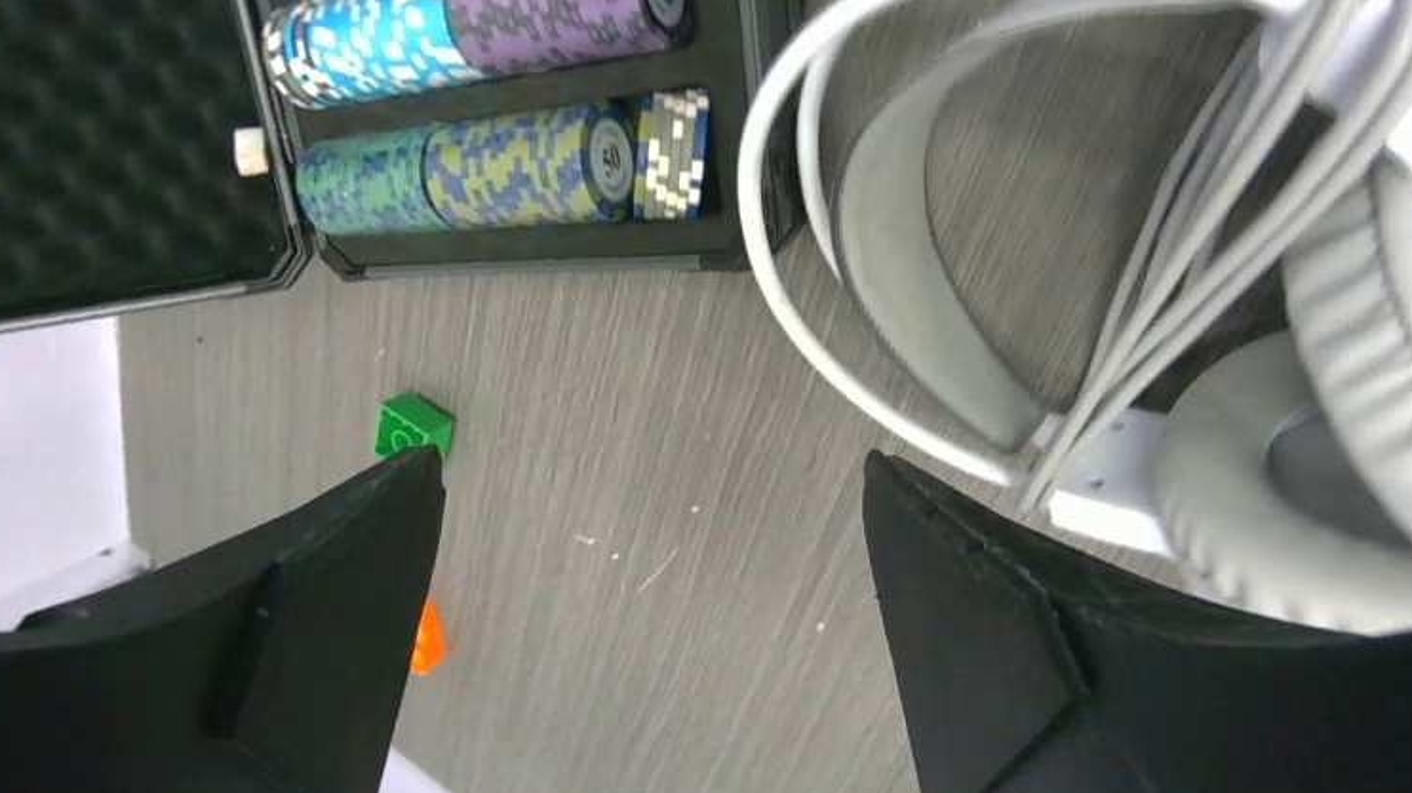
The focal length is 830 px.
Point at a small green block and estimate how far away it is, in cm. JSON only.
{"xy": [413, 423], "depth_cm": 40.1}
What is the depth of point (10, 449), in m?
0.546
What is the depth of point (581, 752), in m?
0.452
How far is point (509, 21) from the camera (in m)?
0.253
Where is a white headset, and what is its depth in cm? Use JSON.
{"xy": [1154, 483], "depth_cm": 23.2}
